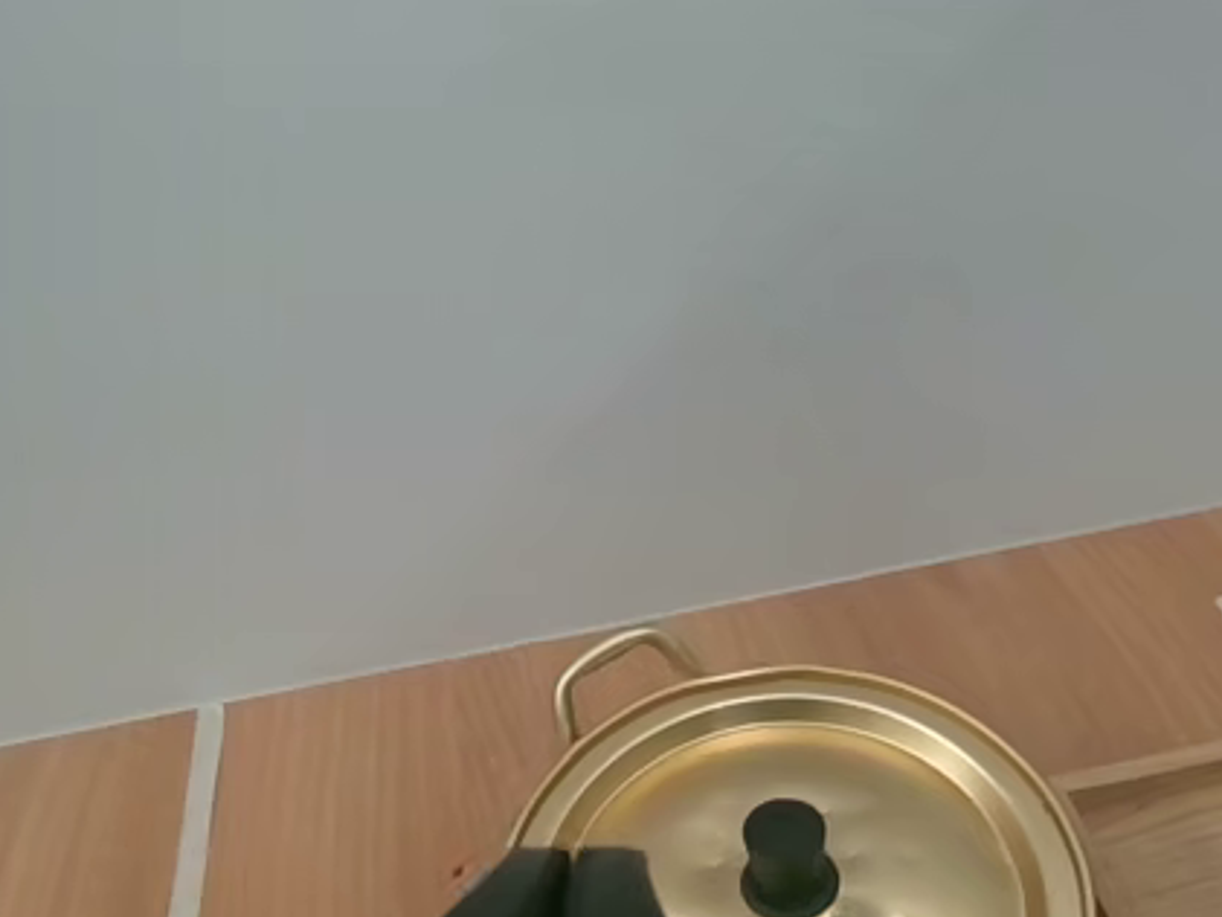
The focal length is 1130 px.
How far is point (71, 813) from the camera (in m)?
0.469
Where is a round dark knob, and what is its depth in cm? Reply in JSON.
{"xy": [788, 880], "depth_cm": 29.8}
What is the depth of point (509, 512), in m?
0.498
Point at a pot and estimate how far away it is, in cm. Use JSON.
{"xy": [866, 872], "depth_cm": 32.7}
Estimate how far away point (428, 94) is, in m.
0.380
